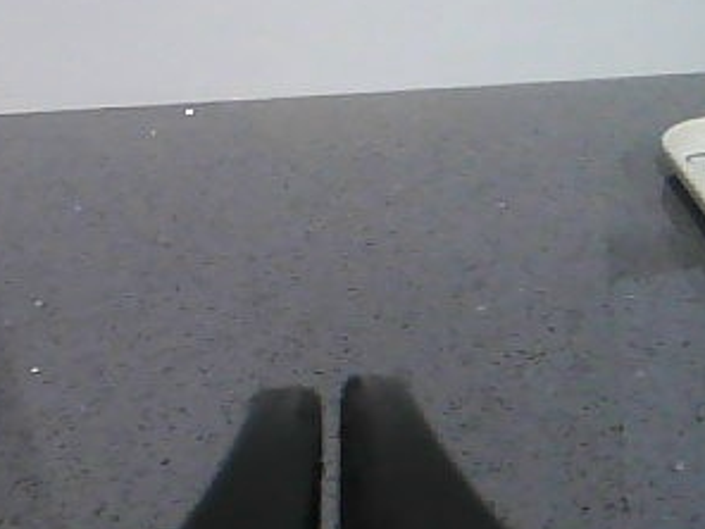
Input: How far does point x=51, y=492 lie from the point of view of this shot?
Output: 34.0 centimetres
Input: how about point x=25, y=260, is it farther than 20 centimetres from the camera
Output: yes
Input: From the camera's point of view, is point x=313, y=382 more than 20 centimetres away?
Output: yes
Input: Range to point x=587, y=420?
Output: 35.7 centimetres
